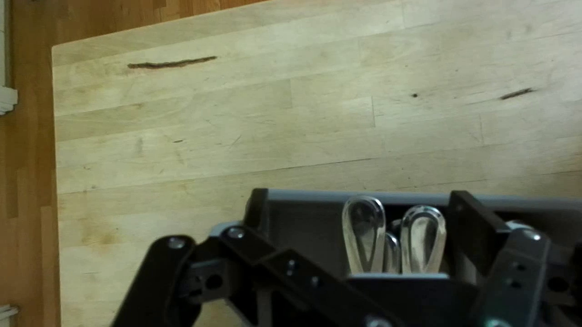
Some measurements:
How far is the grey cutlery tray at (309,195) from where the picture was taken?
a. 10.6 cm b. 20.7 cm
b
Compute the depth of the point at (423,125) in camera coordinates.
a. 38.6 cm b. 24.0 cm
b
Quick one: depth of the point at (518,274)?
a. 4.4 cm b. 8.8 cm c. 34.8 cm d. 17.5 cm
b
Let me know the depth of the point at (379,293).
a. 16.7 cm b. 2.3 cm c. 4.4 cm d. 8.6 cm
d
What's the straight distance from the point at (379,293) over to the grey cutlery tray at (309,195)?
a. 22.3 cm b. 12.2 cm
b
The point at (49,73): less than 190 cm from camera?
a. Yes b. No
a
